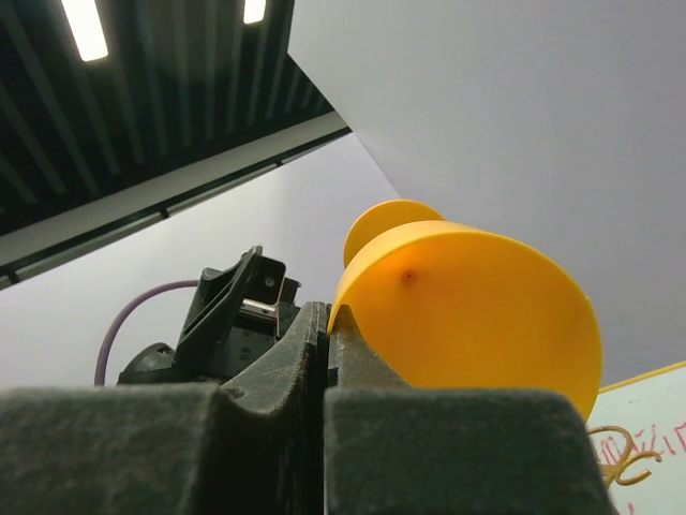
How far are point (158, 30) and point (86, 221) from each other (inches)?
48.7
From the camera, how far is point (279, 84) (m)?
2.519
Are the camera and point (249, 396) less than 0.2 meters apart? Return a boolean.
True
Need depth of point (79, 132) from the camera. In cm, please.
198.3
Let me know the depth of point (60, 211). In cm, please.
240.2
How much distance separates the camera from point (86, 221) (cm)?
242.1
